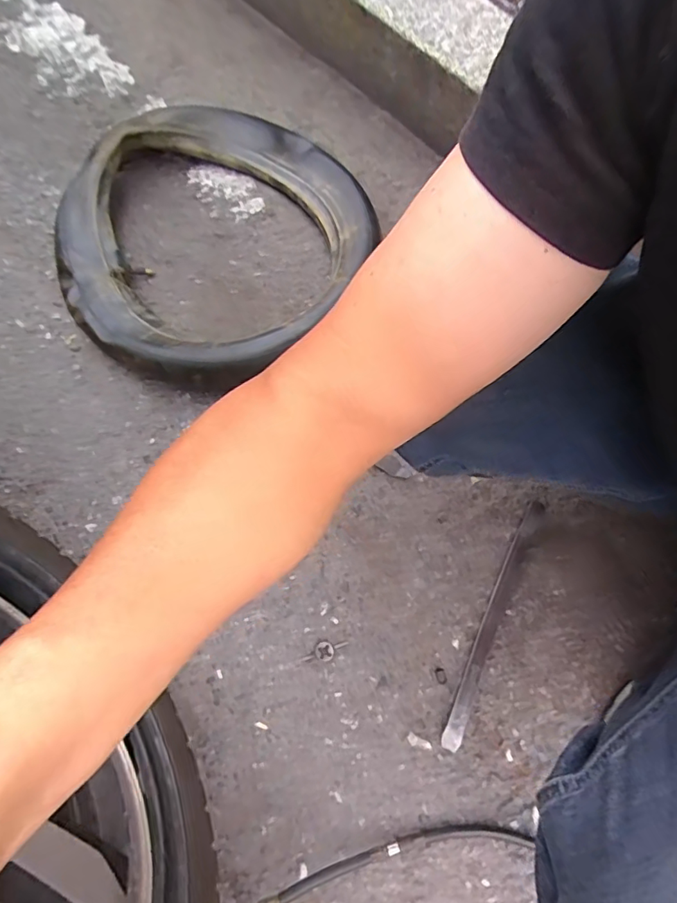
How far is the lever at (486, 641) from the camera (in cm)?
56.8
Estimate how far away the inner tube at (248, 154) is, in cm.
65.5
